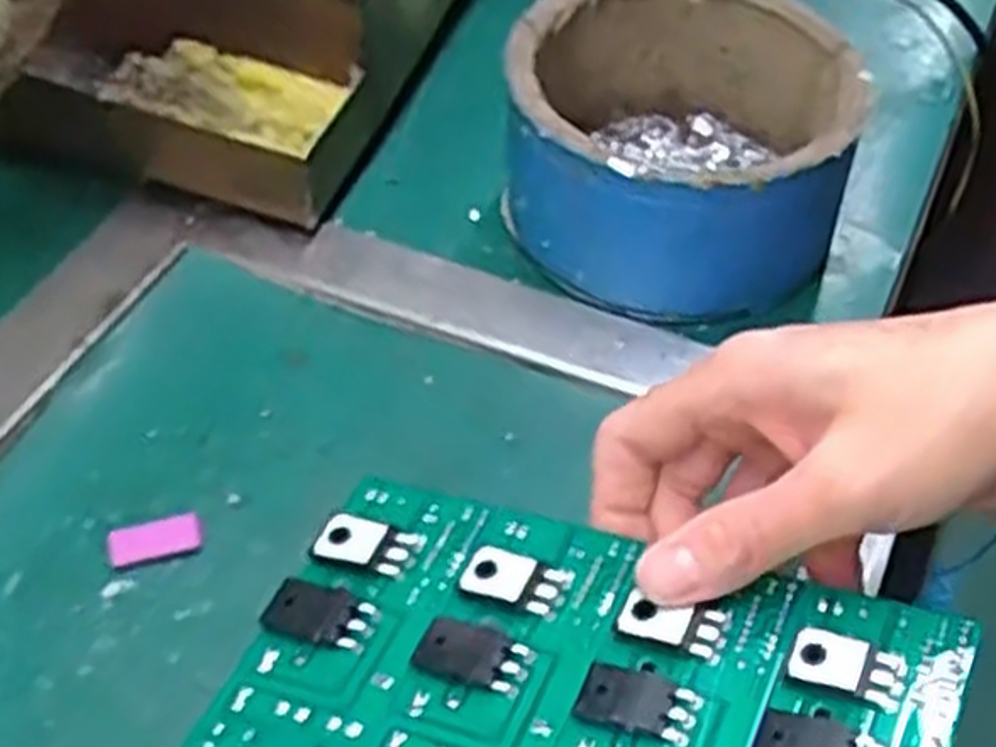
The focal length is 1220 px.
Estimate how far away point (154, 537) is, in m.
0.359
